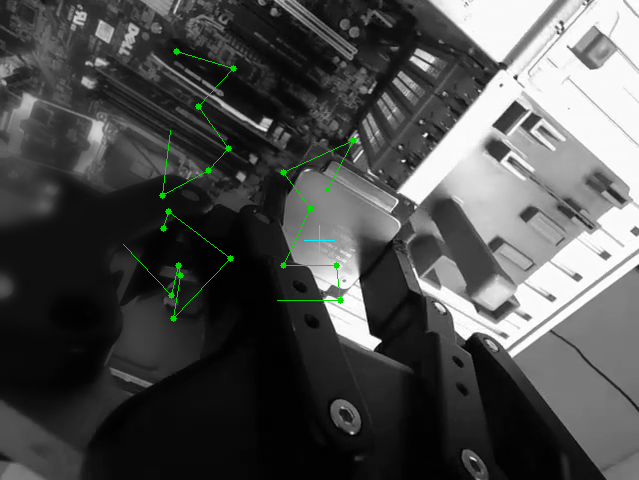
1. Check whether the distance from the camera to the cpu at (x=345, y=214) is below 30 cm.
Yes
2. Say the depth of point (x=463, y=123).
20.7 cm
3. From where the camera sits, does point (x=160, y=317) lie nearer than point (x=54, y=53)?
No
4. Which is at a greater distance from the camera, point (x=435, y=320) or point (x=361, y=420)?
Point (x=435, y=320)
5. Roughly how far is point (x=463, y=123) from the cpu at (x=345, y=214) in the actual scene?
10.9 cm
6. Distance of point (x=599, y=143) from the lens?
39.9 cm
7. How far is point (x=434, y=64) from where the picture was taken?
26.0 cm
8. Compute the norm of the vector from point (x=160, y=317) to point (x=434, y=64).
32.8 cm
